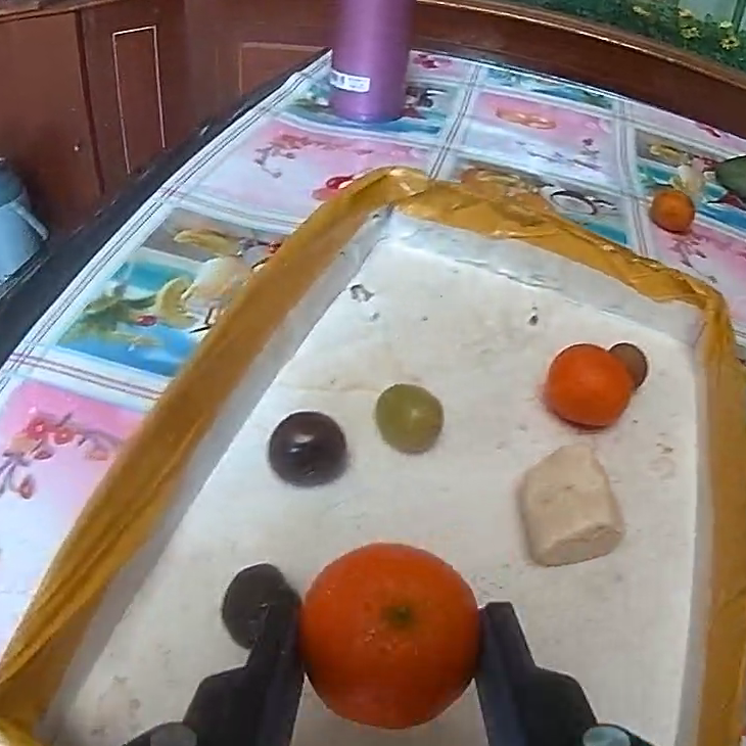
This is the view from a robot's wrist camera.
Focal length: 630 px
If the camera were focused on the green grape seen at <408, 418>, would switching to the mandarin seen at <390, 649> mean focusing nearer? yes
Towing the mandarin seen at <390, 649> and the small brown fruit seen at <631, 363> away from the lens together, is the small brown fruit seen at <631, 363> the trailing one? no
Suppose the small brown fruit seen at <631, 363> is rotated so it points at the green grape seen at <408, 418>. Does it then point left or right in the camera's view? left
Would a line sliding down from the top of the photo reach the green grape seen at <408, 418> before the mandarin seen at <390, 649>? yes
